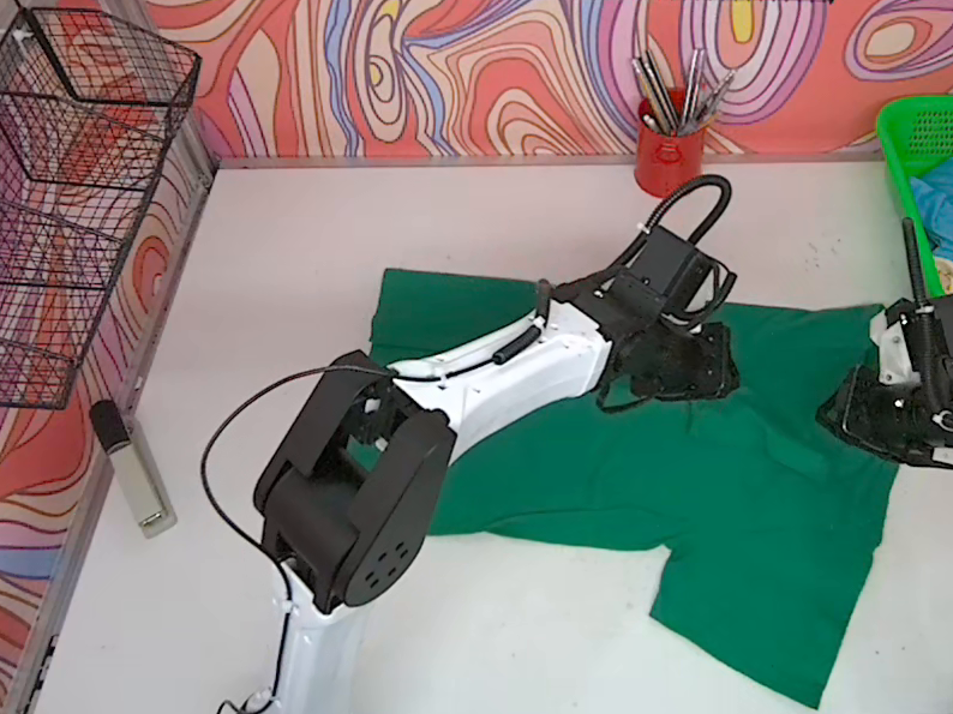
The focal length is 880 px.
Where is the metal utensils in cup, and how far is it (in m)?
(673, 111), 1.176 m
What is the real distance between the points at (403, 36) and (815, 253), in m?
0.60
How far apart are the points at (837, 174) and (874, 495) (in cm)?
50.8
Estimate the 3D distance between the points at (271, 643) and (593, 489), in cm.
40.4
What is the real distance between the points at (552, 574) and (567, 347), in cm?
35.9
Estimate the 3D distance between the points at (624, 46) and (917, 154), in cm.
44.3
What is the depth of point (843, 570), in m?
0.87
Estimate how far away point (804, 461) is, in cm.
93.1
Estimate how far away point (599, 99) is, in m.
1.21
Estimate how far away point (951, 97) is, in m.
1.21
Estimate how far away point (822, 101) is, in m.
1.20
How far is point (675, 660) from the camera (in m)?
0.82
